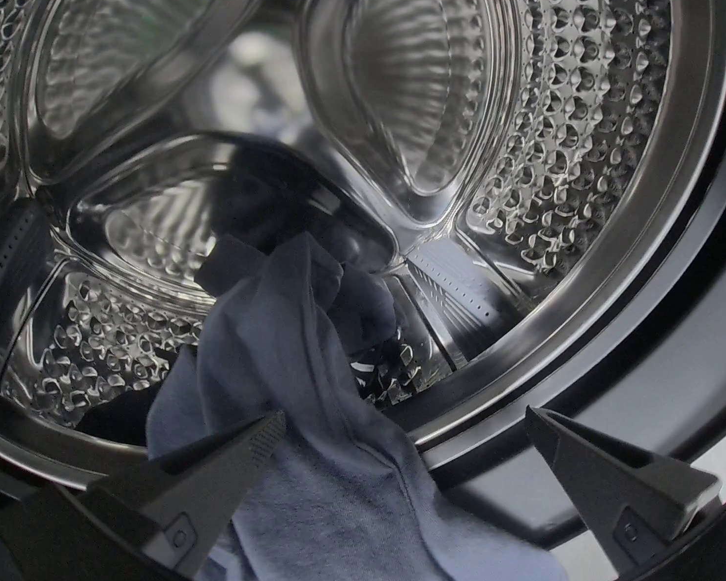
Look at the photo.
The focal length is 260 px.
<question>Could you estimate how far the perforated steel drum at x=567, y=104 is from the camera in centimetres? Answer in JSON.</question>
<answer>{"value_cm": 14.3}</answer>
<question>Of the spot at x=418, y=76 and the spot at x=471, y=418, which lies nearer to the camera? Answer in JSON.</question>
<answer>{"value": "spot at x=471, y=418"}</answer>
<question>Of the spot at x=277, y=167 and the spot at x=252, y=107, is the latter farther from the camera? Answer in JSON.</question>
<answer>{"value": false}</answer>
<question>How much farther from the viewer is the spot at x=500, y=200 than the spot at x=570, y=452 in centimetres? Answer in JSON.</question>
<answer>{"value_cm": 18.8}</answer>
<question>What is the distance between the camera and the spot at x=361, y=314 in centimetres? Answer in JSON.</question>
<answer>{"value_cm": 24.9}</answer>
<question>What's the as-the-crow-flies distance from the perforated steel drum at x=567, y=104 to the spot at x=570, y=452 in centimetres? Answer in JSON.</question>
<answer>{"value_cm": 25.7}</answer>
